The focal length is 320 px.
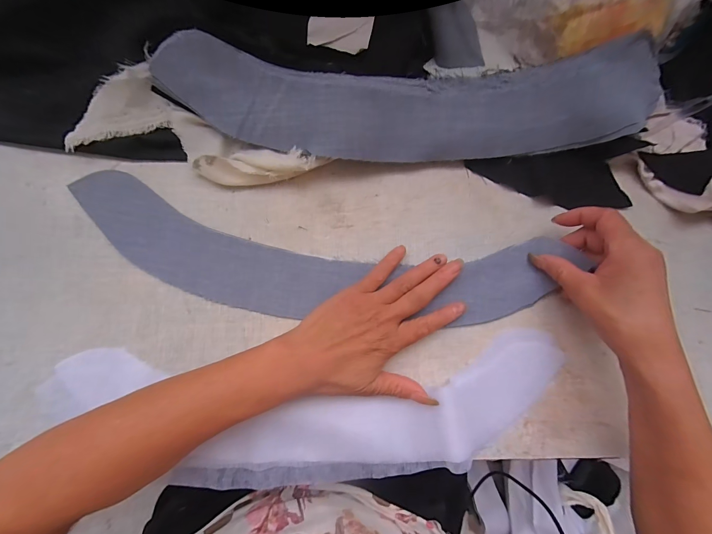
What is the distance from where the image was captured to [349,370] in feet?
0.836

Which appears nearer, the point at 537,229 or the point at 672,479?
the point at 672,479

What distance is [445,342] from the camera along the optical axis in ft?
0.967

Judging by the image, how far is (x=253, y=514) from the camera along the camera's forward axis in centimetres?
31.7

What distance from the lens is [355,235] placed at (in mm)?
303

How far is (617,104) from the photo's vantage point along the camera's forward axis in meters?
0.294

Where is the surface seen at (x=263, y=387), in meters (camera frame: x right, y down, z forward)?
(-0.068, 0.088, 0.231)

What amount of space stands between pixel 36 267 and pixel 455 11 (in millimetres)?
448

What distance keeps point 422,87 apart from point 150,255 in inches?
11.59

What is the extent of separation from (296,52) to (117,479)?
1.164 ft

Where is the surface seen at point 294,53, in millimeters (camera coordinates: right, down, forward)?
(-56, -196, 290)

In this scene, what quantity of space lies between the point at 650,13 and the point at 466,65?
6.18 inches

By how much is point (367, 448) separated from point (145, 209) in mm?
295

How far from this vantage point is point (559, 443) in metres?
0.286

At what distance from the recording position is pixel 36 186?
0.294 m

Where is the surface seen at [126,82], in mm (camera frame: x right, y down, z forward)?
(-211, -169, 290)

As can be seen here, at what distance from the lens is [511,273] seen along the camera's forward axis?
0.302 m

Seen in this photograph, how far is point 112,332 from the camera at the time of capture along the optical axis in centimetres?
27.9

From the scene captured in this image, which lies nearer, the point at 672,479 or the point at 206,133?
the point at 672,479

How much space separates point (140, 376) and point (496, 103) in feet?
1.318
